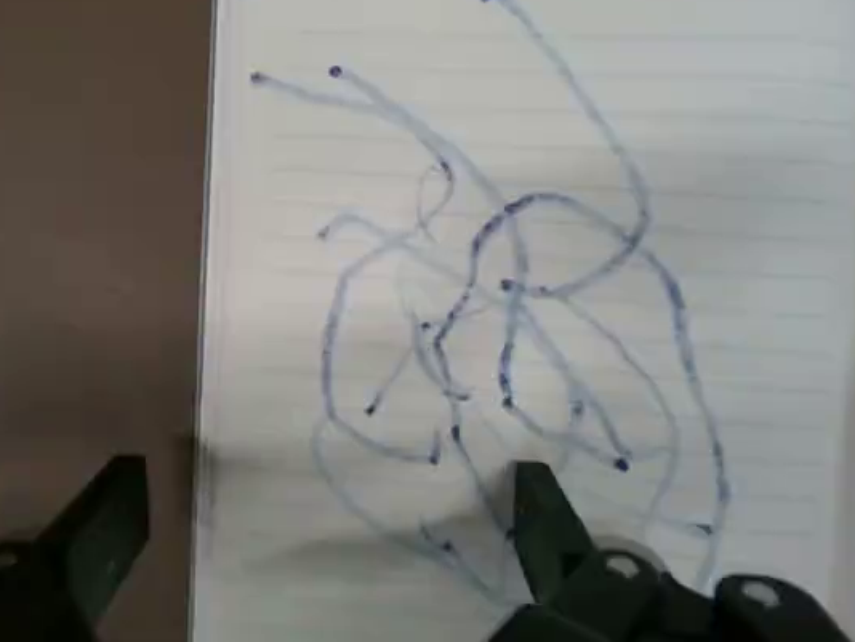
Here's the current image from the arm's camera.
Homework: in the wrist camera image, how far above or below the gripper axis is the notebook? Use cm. 6.5 cm up.
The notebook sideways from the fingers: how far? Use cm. 4.6 cm right.
